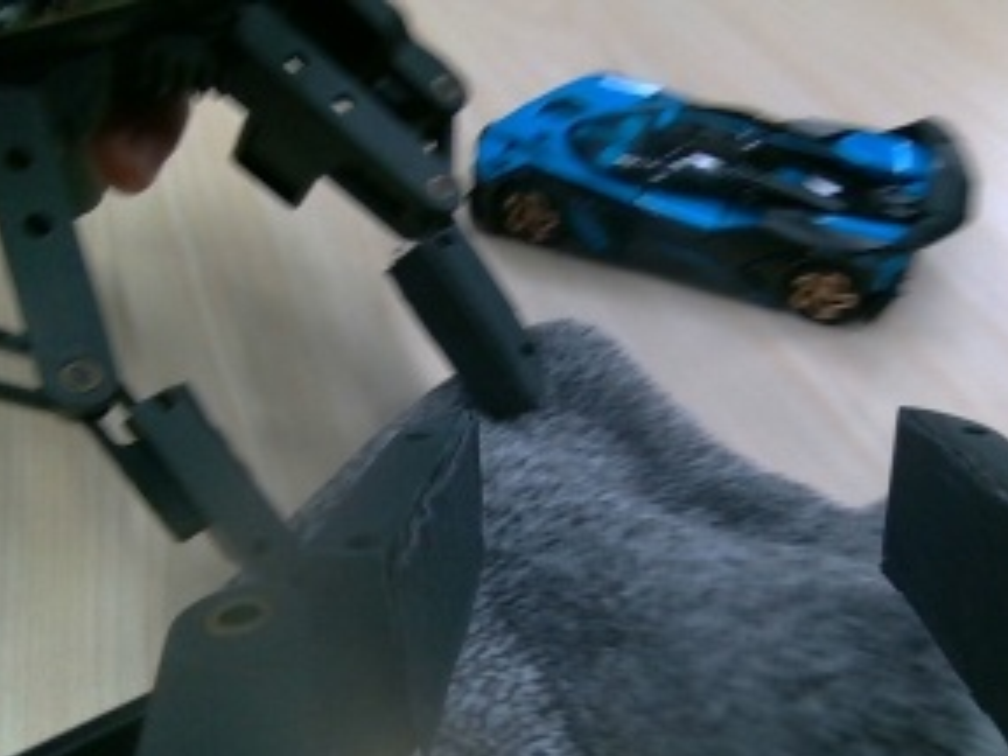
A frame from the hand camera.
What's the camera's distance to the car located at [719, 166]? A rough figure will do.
Maybe 22 centimeters.

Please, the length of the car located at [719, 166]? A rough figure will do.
Approximately 14 centimeters.

